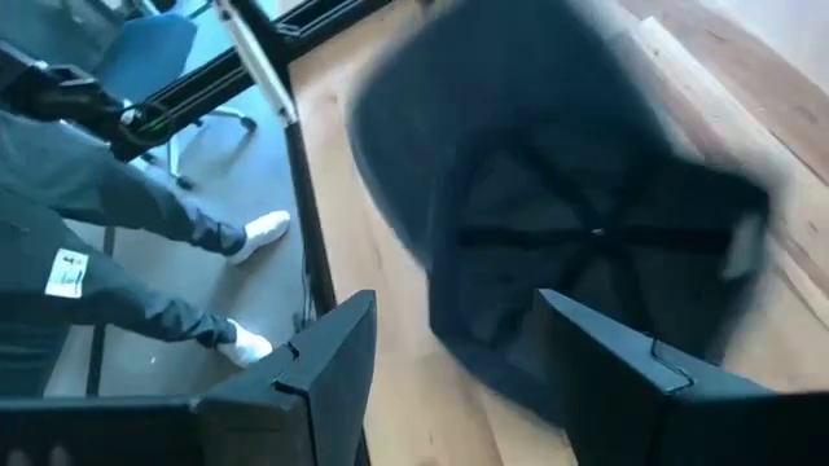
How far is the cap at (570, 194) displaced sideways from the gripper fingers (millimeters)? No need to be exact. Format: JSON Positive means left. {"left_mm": -106}
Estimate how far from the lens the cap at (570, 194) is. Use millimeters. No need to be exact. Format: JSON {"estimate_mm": 327}
